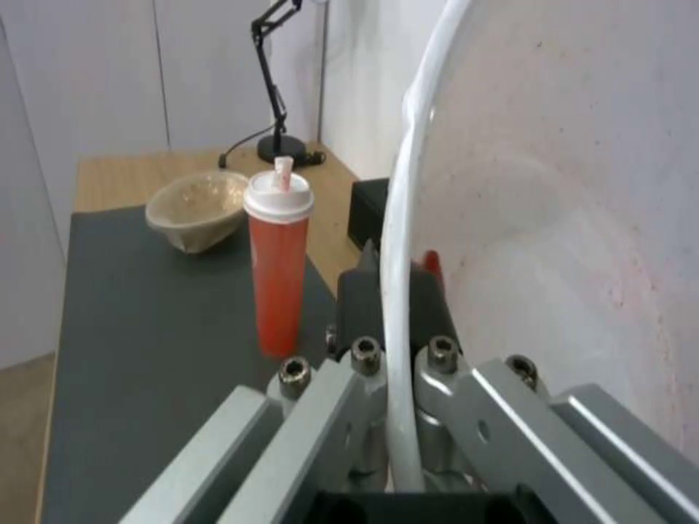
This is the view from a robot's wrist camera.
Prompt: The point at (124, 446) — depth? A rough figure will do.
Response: 41 cm

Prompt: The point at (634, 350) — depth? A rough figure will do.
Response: 19 cm

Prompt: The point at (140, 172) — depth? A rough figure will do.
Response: 89 cm

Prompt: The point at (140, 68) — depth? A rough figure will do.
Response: 123 cm

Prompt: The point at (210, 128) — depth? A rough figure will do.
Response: 141 cm

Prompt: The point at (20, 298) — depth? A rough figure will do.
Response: 130 cm

